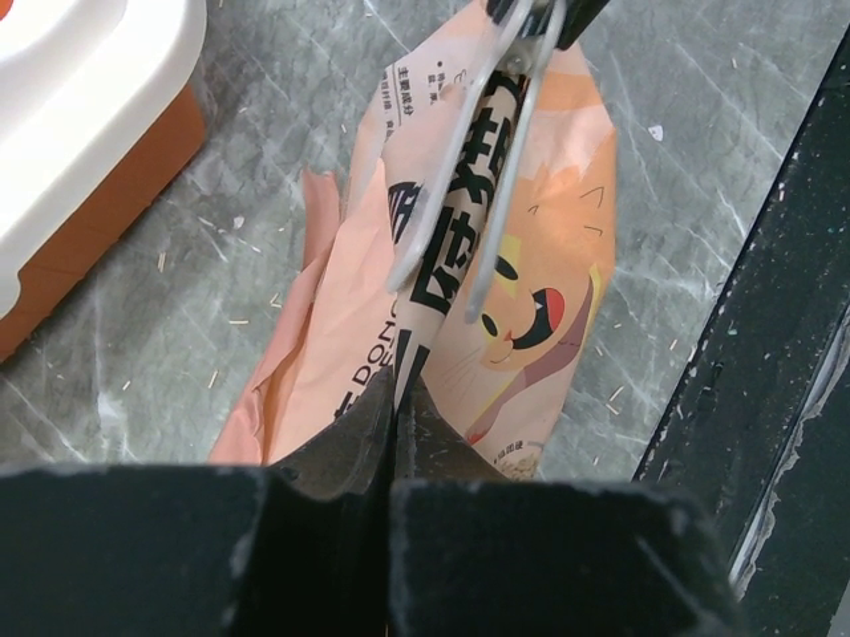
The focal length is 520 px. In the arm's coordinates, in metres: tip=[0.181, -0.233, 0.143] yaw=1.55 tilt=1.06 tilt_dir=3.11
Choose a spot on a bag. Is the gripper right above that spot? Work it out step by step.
Bag: pixel (545, 266)
Where the gripper would land: (402, 383)
Offset right in the image ≈ 0.050 m
Offset up in the image ≈ 0.044 m
Image right, in the arm's axes = (cos(yaw), sin(yaw)) = (cos(1.55), sin(1.55)) = (0.021, 1.000)
Image up, in the arm's axes = (-sin(yaw), cos(yaw)) = (-1.000, 0.021)
Move = offset right × image right + offset up × image up = 0.050 × (0.021, 1.000) + 0.044 × (-1.000, 0.021) = (-0.043, 0.051) m
Goal = tip + move = (0.181, -0.233) + (-0.043, 0.051) = (0.138, -0.182) m
Length of the move = √((-0.043)² + 0.051²) = 0.067 m
Lined up (within 0.02 m)? 0.067 ≥ 0.02, so no
